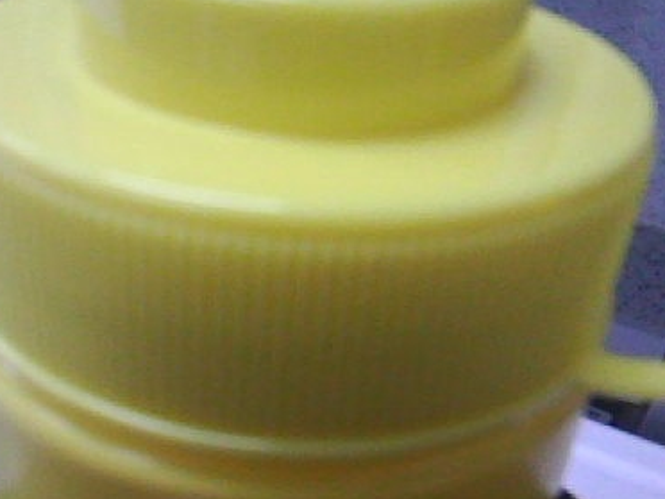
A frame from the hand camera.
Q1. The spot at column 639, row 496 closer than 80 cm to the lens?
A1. Yes.

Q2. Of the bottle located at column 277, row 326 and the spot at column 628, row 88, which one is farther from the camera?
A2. The spot at column 628, row 88.

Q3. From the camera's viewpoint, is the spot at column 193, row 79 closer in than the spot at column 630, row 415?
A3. Yes.

